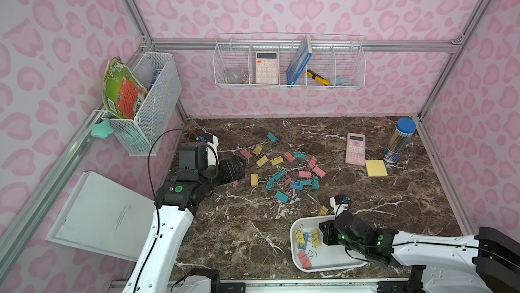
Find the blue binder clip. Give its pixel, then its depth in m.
(305, 236), 0.843 m
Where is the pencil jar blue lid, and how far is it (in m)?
(405, 128), 0.913 m
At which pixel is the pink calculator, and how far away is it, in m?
(355, 149), 1.082 m
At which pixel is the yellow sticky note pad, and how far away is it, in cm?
(374, 168), 103.5 cm
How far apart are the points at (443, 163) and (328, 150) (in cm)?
51.3
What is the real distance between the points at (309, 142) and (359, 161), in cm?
23.4
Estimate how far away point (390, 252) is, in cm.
58.3
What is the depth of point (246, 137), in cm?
115.7
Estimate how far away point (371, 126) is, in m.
1.195
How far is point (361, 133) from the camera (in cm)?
116.2
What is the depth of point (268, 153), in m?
1.094
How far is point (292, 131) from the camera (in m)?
1.177
